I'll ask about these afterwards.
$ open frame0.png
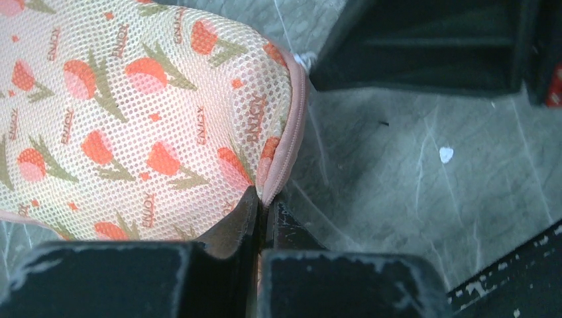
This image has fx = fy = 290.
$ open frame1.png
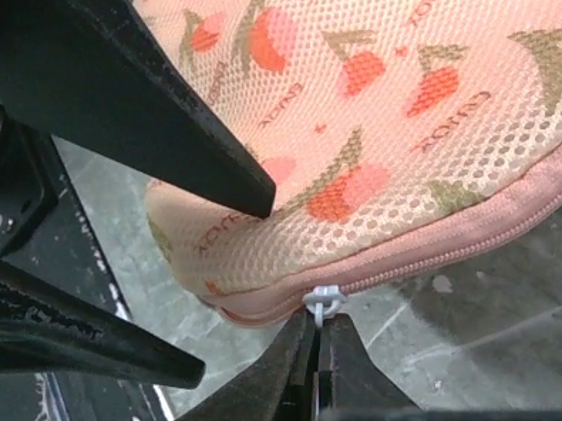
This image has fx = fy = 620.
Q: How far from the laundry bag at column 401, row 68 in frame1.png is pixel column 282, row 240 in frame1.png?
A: ~0.062 m
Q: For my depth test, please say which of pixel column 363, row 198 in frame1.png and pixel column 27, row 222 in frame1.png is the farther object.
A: Pixel column 27, row 222 in frame1.png is the farther one.
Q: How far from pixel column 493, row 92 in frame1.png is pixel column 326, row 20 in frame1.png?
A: Estimated: 0.077 m.
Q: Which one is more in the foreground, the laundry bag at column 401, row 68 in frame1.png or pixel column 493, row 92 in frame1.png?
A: Looks like pixel column 493, row 92 in frame1.png.
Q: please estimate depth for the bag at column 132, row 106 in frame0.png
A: 0.172 m or so.
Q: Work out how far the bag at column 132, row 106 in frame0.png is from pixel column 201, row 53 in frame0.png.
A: About 0.058 m, straight-line.
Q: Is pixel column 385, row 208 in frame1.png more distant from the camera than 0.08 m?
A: yes
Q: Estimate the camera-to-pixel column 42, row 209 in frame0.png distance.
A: Maybe 0.187 m.
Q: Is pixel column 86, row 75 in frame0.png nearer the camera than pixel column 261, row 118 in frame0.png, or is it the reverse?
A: Pixel column 261, row 118 in frame0.png is nearer.
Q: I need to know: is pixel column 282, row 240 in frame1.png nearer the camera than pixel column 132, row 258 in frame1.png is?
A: yes
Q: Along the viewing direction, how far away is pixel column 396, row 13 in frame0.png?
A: The camera is 0.097 m from pixel column 396, row 13 in frame0.png.
